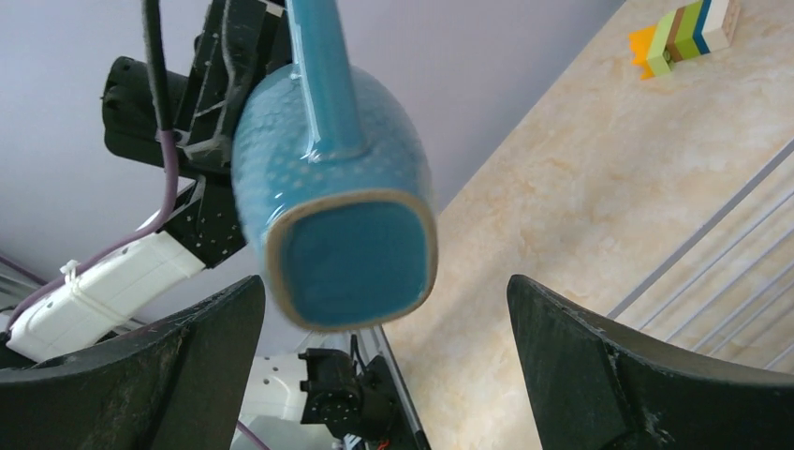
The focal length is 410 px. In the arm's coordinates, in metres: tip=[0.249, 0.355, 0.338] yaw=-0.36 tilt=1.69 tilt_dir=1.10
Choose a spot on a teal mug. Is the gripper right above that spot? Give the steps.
Teal mug: pixel (331, 172)
Where the gripper would land: (386, 283)
Offset right in the image ≈ 0.029 m (measured in the arm's xy plane; from this camera angle, the point appears left of the landing spot)
Offset up in the image ≈ -0.011 m (measured in the arm's xy plane; from this camera angle, the point appears above the landing spot)
Image right, in the arm's axes = (cos(yaw), sin(yaw)) = (cos(-0.36), sin(-0.36)) = (0.936, -0.352)
Image up, in the arm's axes = (-sin(yaw), cos(yaw)) = (0.352, 0.936)
Move = offset right × image right + offset up × image up = 0.029 × (0.936, -0.352) + (-0.011) × (0.352, 0.936) = (0.023, -0.021) m
Goal = tip + move = (0.249, 0.355) + (0.023, -0.021) = (0.272, 0.334) m
Length of the move = √(0.023² + (-0.021)²) = 0.031 m
Lined up (within 0.02 m)? 0.031 ≥ 0.02, so no
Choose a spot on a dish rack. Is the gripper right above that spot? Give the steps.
Dish rack: pixel (710, 304)
Where the gripper would land: (386, 283)
Offset right in the image ≈ 0.089 m
Offset up in the image ≈ 0.123 m (measured in the arm's xy plane; from this camera angle, the point appears below the landing spot)
Image right, in the arm's axes = (cos(yaw), sin(yaw)) = (cos(-0.36), sin(-0.36)) = (0.936, -0.352)
Image up, in the arm's axes = (-sin(yaw), cos(yaw)) = (0.352, 0.936)
Move = offset right × image right + offset up × image up = 0.089 × (0.936, -0.352) + 0.123 × (0.352, 0.936) = (0.127, 0.084) m
Goal = tip + move = (0.249, 0.355) + (0.127, 0.084) = (0.376, 0.439) m
Length of the move = √(0.127² + 0.084²) = 0.152 m
Lined up (within 0.02 m)? 0.152 ≥ 0.02, so no
